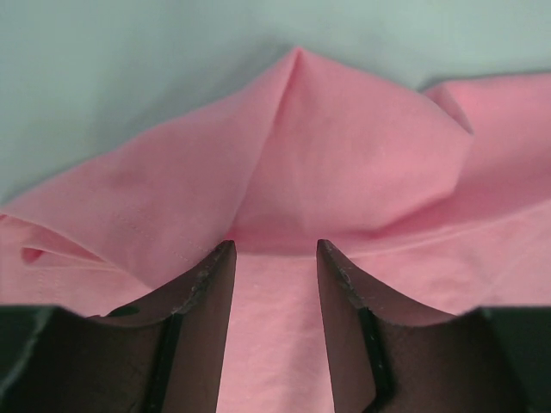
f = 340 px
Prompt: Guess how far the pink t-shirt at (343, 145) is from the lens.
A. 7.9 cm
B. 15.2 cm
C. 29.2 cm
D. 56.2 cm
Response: B

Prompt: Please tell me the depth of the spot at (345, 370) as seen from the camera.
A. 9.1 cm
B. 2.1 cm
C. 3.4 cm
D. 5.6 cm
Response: A

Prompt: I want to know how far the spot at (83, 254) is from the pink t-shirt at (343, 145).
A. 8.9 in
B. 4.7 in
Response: B

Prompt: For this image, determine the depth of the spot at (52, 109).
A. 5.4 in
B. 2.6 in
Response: A

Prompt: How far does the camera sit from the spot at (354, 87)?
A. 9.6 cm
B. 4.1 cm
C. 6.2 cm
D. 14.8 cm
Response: D

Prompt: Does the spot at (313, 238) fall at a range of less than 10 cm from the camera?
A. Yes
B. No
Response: B

